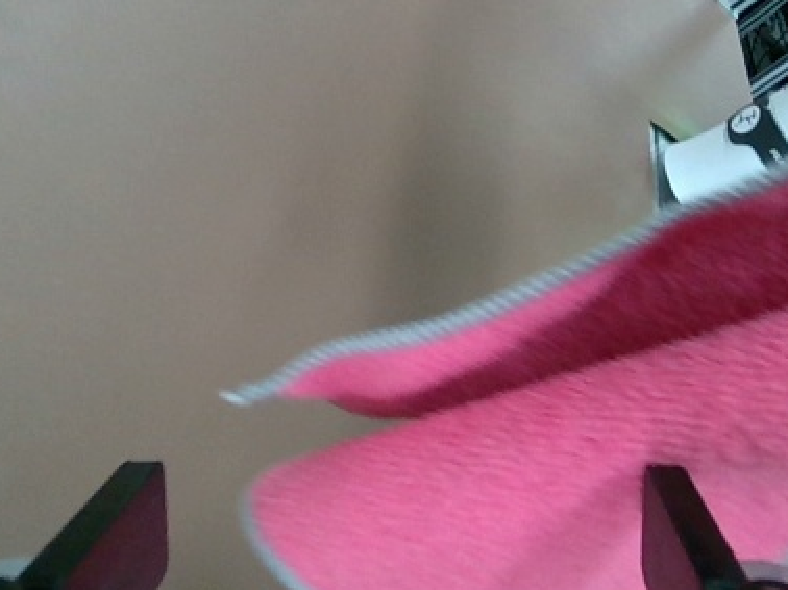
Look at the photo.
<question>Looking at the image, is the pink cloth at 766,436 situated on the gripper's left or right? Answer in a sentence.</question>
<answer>Aligning the TCP with the pink cloth at 766,436 requires a shift to the right.</answer>
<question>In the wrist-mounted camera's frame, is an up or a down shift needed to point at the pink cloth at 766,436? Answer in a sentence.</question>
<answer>In my own camera frame, to point at the pink cloth at 766,436 I have to go up.</answer>
